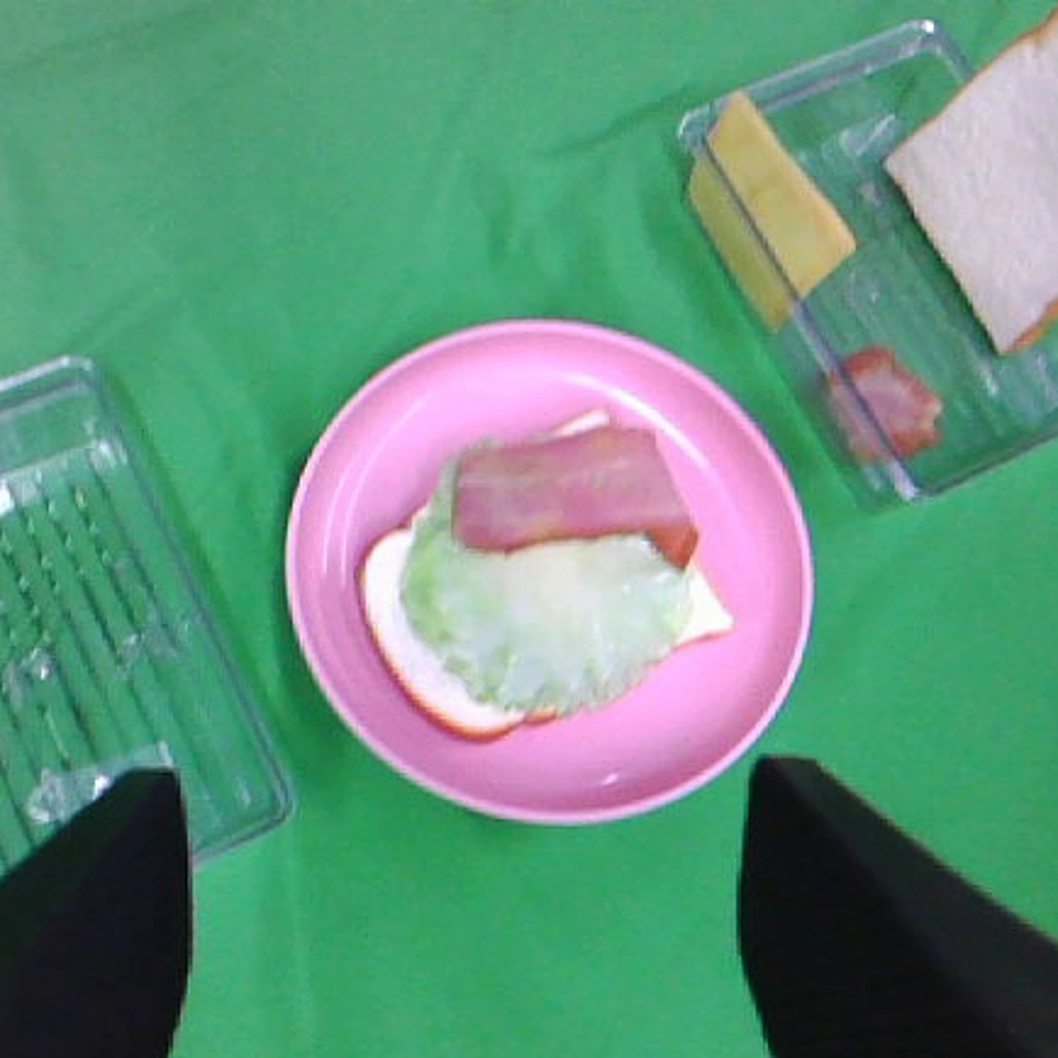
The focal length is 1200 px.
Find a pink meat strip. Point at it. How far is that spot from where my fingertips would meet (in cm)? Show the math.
Where the fingertips would meet: at (460, 847), depth: about 12.1 cm
Pink meat strip: at (598, 481), depth: about 45.9 cm
Ahead = object depth - fingertip depth = 45.9 - 12.1 = 33.8 cm
Right of the fingertips: about 5.3 cm
Down from the fingertips: about -5.1 cm
Distance = sqrt(ahead^2 + right^2 + down^2) = sqrt(33.8^2 + 5.3^2 + (-5.1)^2) = 34.6 cm
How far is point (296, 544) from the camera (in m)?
0.470
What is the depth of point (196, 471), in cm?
50.2
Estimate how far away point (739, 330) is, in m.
0.549
